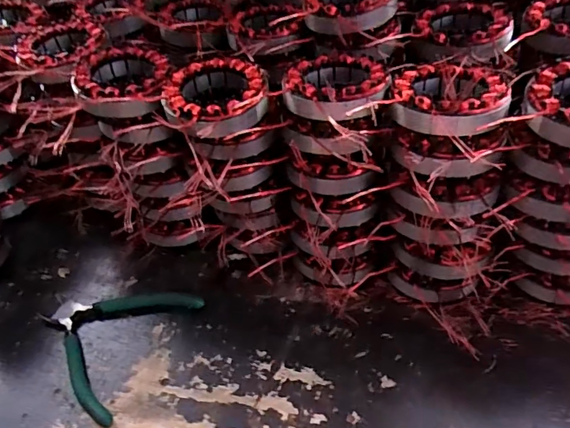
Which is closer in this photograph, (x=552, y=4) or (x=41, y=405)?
(x=41, y=405)

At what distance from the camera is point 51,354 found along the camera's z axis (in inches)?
16.57

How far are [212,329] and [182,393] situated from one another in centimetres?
6.5

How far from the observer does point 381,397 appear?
1.244 feet

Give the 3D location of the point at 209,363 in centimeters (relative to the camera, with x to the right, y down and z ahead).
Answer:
(-6.5, 12.8, 41.1)

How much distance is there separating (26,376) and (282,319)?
0.228 metres

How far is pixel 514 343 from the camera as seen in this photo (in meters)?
0.406

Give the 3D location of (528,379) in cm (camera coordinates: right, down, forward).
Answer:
(19.4, 13.2, 38.5)

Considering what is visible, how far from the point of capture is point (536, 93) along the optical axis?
0.346 metres

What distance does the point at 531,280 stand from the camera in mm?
424

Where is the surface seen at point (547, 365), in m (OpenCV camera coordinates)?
(0.214, 0.123, 0.392)

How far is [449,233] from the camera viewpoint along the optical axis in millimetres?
385

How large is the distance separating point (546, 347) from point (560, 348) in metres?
0.010

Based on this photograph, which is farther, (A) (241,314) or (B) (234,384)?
(A) (241,314)

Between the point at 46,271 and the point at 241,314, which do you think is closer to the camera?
the point at 241,314

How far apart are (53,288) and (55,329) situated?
0.194ft

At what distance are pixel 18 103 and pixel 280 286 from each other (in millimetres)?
295

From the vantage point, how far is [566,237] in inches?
14.72

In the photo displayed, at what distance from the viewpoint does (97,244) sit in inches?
20.54

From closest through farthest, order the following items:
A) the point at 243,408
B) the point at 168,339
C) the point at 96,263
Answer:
the point at 243,408 → the point at 168,339 → the point at 96,263

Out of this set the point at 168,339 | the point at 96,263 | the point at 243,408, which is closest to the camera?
the point at 243,408

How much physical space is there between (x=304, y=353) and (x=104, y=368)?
0.572ft

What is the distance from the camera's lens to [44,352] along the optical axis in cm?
42.4
